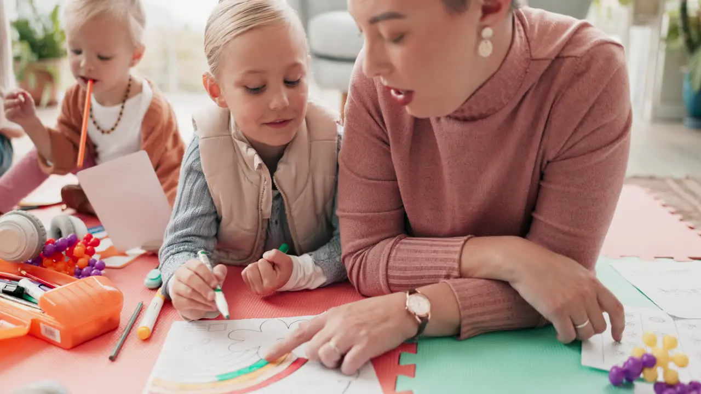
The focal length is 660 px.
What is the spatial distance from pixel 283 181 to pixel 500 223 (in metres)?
0.40

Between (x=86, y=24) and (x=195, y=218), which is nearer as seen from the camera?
(x=195, y=218)

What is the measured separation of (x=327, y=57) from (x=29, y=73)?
141 cm

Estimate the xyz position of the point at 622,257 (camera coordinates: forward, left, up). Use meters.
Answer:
(1.46, -0.60, -0.13)

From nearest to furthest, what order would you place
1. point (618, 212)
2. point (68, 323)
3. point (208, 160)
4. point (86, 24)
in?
point (68, 323)
point (208, 160)
point (86, 24)
point (618, 212)

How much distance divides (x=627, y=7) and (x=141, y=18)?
7.74 ft

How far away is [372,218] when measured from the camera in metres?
1.13

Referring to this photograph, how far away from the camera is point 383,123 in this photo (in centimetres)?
110

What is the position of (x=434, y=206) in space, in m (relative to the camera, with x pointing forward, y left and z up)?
(1.13, -0.14, -0.02)

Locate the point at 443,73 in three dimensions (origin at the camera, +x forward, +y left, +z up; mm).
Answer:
(909, -128, 171)

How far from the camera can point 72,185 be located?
171 cm

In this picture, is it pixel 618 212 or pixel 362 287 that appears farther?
pixel 618 212

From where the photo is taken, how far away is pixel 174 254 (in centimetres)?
118

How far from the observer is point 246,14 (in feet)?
3.64

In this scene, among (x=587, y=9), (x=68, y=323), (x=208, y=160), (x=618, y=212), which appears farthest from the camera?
(x=587, y=9)

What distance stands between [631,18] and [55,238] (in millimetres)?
2698

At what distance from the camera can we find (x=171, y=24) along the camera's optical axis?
3.49m

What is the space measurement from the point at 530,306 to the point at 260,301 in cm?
47

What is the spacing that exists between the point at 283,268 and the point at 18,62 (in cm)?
238

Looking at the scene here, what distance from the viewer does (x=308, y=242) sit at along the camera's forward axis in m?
1.29

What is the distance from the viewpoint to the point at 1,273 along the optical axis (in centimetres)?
123

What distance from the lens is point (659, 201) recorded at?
1854 mm

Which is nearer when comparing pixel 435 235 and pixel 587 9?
pixel 435 235
